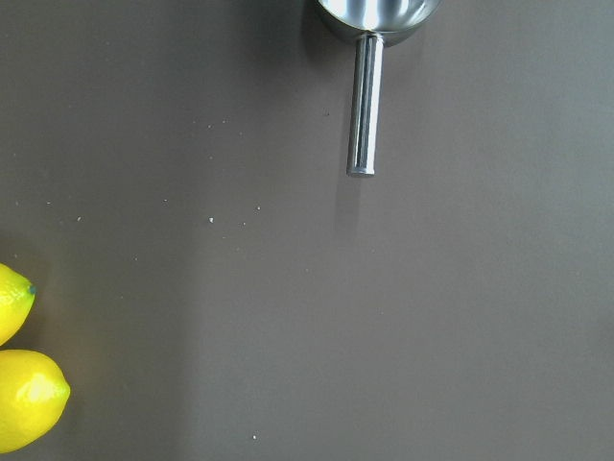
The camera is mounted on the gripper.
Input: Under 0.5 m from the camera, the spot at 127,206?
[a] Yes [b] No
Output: a
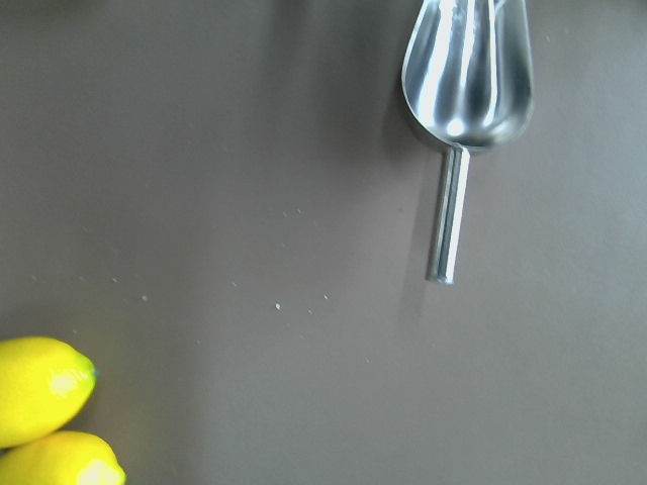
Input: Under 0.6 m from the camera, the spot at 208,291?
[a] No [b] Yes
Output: b
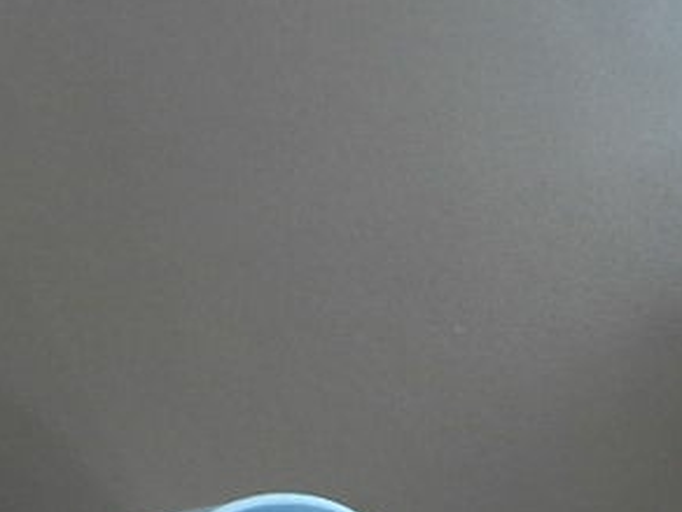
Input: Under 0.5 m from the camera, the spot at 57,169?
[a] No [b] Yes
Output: b
